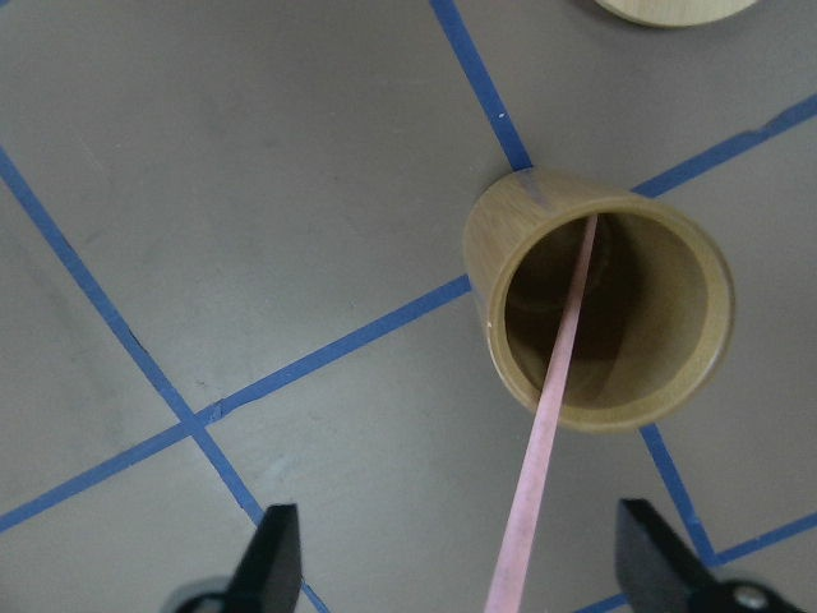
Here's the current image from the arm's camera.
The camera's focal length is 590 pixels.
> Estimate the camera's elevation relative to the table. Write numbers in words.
Thirty-one centimetres
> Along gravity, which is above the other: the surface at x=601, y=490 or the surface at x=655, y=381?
The surface at x=655, y=381
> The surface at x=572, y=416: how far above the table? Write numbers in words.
Thirteen centimetres
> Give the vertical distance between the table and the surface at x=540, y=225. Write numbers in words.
Thirteen centimetres
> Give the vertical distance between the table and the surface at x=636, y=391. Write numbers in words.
Twelve centimetres
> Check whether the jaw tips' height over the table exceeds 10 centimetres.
Yes
